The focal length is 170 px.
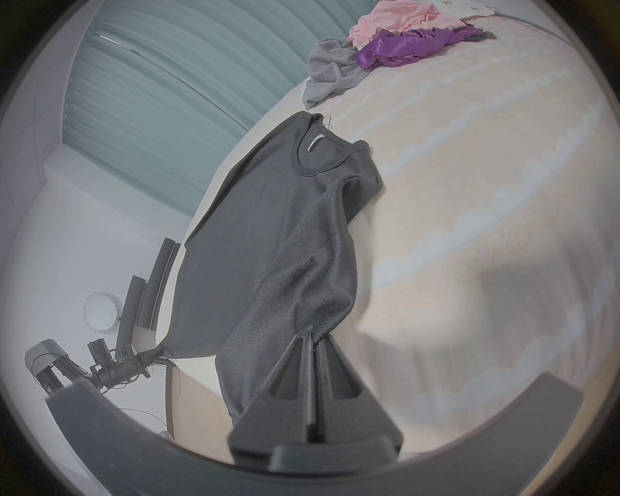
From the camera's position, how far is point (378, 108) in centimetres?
16.1

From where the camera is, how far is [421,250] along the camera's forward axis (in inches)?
3.34

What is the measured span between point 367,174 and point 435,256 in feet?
0.270

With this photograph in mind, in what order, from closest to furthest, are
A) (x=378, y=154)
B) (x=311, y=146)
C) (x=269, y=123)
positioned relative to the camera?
1. (x=378, y=154)
2. (x=311, y=146)
3. (x=269, y=123)

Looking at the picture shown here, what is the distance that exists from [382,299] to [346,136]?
0.186 meters

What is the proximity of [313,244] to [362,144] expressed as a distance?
0.370 ft

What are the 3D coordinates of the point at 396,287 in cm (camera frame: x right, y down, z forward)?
(4.8, 2.2, 8.6)

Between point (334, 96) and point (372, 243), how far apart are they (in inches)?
13.38

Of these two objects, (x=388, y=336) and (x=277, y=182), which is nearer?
(x=388, y=336)

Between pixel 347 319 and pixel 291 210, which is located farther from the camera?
pixel 291 210

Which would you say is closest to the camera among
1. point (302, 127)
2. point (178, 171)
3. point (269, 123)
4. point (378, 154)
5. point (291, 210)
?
point (378, 154)

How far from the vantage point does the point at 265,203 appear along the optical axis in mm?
231

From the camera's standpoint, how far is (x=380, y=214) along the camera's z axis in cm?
11.1

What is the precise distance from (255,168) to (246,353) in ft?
1.146

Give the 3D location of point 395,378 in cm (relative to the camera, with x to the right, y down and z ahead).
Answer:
(4.3, 6.7, 6.6)

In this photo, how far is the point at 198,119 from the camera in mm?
1152

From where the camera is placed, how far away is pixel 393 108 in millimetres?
144

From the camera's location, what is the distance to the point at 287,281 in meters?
0.113

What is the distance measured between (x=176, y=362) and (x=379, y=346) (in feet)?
1.478

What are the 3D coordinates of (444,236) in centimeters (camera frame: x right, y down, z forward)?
(7.6, -0.6, 7.8)

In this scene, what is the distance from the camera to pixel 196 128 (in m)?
1.217

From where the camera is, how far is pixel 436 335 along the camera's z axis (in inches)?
2.50

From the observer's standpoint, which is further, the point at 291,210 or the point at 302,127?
the point at 302,127
